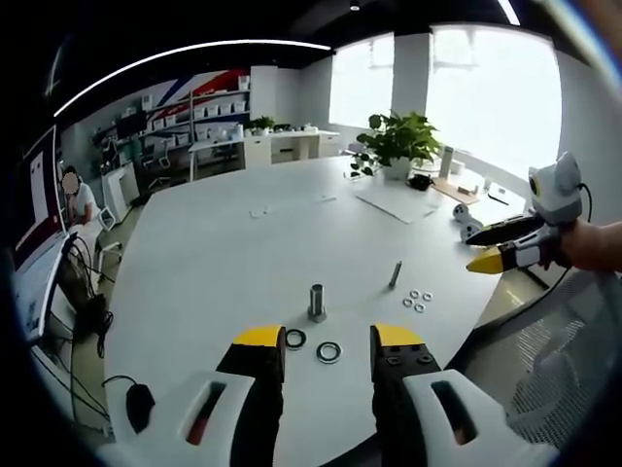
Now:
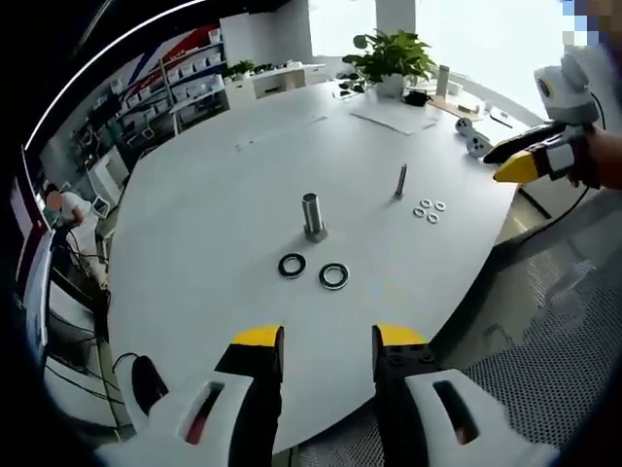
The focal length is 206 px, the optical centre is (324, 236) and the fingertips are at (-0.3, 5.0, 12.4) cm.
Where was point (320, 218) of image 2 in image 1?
[322, 304]
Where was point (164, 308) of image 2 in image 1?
[167, 348]
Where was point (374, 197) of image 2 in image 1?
[370, 286]
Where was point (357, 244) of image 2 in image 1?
[351, 327]
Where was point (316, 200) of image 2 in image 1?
[322, 290]
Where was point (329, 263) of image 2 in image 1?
[326, 341]
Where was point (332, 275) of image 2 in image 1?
[327, 351]
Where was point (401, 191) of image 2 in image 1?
[395, 282]
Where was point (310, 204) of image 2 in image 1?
[316, 294]
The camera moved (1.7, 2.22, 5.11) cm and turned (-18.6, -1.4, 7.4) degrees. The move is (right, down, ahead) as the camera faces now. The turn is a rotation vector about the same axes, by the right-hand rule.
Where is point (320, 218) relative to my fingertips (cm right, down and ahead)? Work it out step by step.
In image 1: (322, 304)
Lens distortion: too large to triangulate
Depth by eye ≈ 26.4 cm
Right of the camera = (x - centre x) * depth / focal length = (320 - 324) * 26.4 / 206 = -0.5 cm
Down from the camera = (y - centre y) * depth / focal length = (218 - 236) * 26.4 / 206 = -2.3 cm
From the fingertips = (right, down, depth) - fingertips = (-0.5, -2.3, 26.4) - (-0.3, 5.0, 12.4) = (-0.2, -7.3, 14.0) cm
Between the fingers? no
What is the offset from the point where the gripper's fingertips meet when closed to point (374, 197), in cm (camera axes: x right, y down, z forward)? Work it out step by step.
In image 1: (370, 286)
Lens distortion: too large to triangulate
Depth by eye ≈ 33.0 cm
Right of the camera ≈ 8.2 cm
Down from the camera ≈ -6.4 cm
From the fingertips = (right, down, depth) - fingertips = (8.2, -6.4, 33.0) - (-0.3, 5.0, 12.4) = (8.5, -11.4, 20.6) cm
Between the fingers? no
